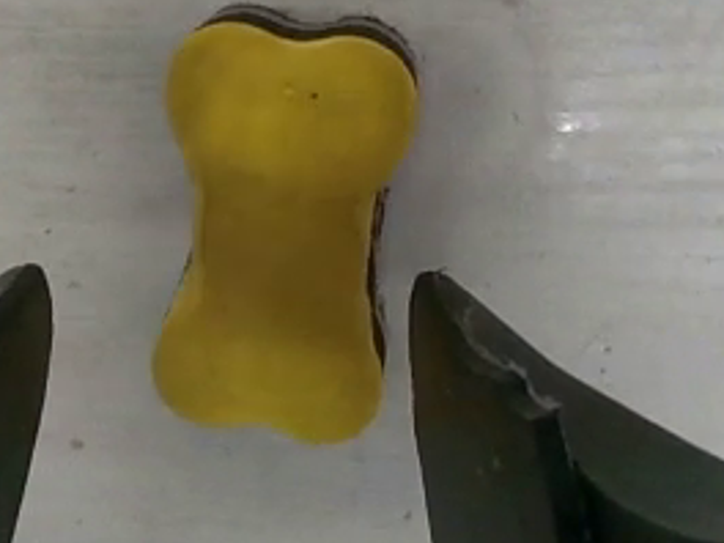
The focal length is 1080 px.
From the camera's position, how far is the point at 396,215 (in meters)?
0.193

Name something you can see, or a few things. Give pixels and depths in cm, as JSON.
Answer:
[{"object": "small yellow bone-shaped eraser", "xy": [281, 226], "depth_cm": 17.5}]

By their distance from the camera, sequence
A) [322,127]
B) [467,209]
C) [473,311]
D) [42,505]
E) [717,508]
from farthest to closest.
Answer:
[42,505], [467,209], [322,127], [473,311], [717,508]

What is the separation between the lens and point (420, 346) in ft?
0.475

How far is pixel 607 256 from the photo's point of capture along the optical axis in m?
0.195

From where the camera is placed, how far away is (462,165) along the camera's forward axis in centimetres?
18.9

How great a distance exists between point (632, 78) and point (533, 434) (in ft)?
0.345

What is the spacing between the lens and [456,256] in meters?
0.196

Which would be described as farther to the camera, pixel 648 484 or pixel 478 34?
pixel 478 34

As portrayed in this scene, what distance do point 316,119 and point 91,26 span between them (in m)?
0.046

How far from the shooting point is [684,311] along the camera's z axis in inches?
7.81

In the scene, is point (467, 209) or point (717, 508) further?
point (467, 209)

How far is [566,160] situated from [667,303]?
33 mm

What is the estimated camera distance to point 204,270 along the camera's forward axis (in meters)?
0.181

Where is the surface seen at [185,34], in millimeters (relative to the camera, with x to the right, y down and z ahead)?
(-31, -41, 181)

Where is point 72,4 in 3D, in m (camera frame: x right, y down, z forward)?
(-0.050, -0.046, 0.180)

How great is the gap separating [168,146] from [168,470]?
68mm

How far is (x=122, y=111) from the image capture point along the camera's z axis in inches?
7.38
